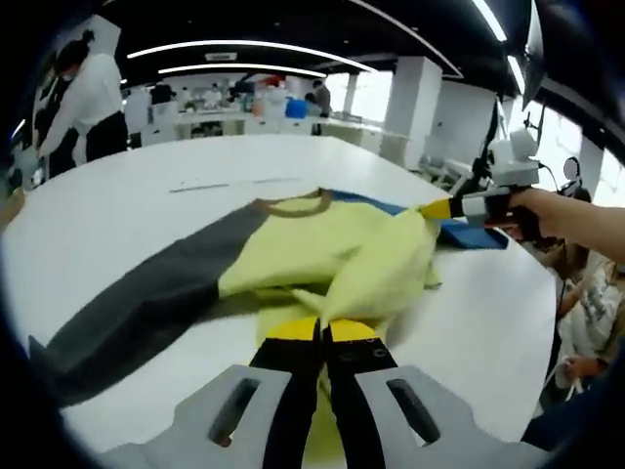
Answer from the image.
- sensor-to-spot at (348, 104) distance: 5.14 m
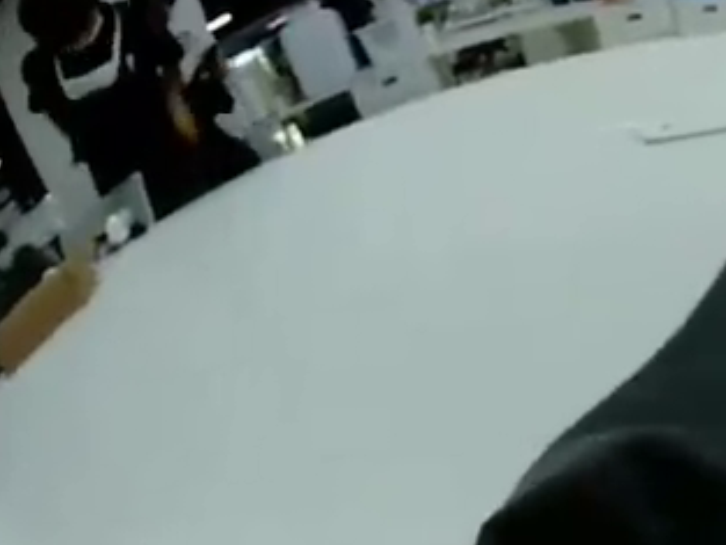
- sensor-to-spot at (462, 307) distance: 0.30 m
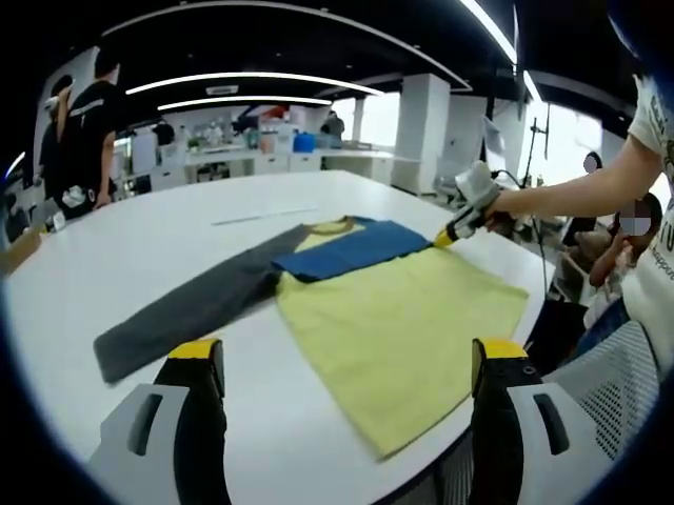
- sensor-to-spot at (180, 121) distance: 3.81 m
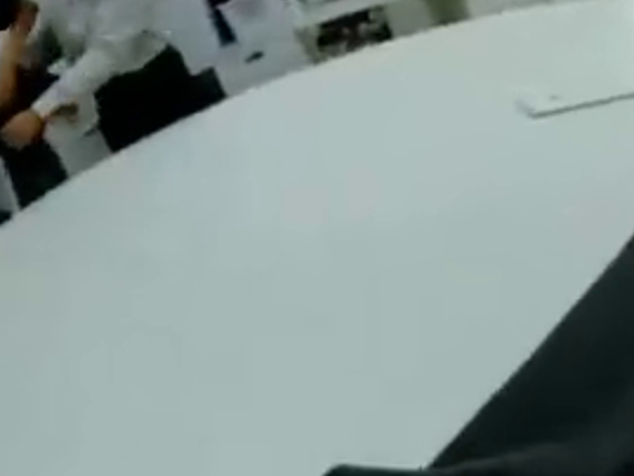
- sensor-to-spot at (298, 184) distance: 0.49 m
